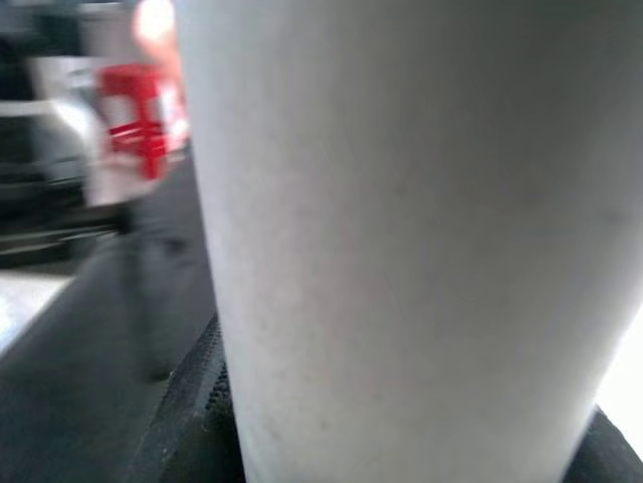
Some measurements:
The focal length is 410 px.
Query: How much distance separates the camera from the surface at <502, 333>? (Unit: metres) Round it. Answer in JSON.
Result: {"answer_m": 0.05}
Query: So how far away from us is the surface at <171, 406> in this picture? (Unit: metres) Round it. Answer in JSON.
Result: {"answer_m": 0.06}
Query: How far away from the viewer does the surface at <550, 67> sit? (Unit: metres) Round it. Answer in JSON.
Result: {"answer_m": 0.04}
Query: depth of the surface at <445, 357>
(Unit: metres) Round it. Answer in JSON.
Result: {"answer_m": 0.05}
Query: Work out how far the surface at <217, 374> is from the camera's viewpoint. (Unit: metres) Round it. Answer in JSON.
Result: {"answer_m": 0.07}
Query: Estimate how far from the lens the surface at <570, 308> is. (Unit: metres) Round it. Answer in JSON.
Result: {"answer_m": 0.05}
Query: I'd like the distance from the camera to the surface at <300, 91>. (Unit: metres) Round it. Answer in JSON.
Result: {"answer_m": 0.05}
